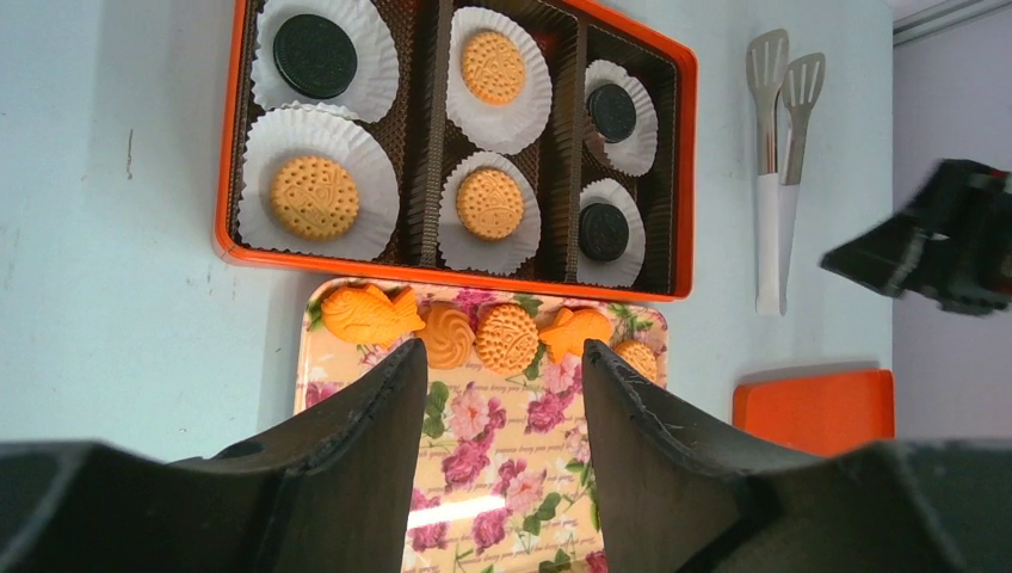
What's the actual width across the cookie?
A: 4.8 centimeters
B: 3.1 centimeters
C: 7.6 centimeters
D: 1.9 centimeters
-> A
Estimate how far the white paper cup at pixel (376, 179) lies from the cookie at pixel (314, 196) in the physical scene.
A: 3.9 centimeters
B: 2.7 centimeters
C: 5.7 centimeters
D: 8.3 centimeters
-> A
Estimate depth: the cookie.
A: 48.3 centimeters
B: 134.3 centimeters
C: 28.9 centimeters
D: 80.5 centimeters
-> C
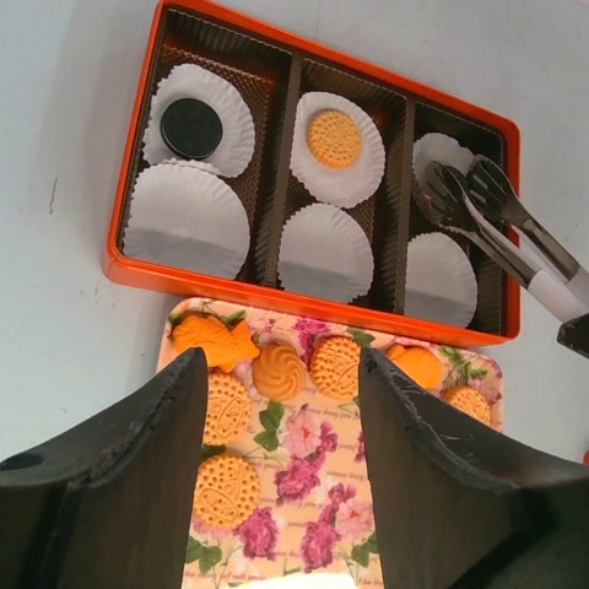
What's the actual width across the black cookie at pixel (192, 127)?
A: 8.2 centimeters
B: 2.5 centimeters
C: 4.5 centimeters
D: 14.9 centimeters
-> C
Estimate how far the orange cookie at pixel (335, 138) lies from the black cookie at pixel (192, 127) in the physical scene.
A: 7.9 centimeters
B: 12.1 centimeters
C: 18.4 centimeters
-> B
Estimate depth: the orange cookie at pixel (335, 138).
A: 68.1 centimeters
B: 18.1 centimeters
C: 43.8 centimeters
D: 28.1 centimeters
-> C
